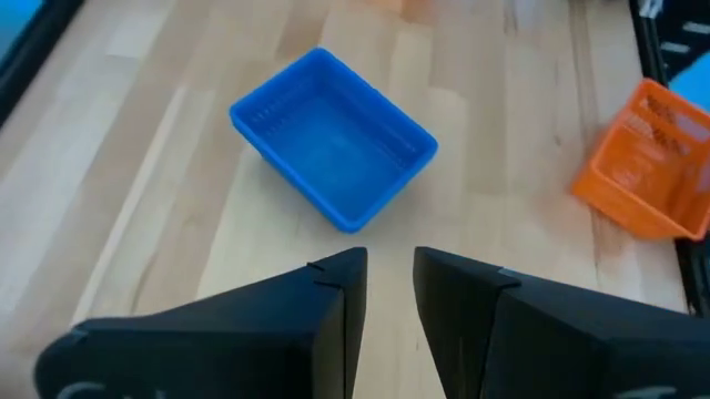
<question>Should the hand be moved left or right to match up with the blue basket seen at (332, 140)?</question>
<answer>Left.</answer>
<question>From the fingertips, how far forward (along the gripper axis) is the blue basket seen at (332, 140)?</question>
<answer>Around 28.7 cm.</answer>
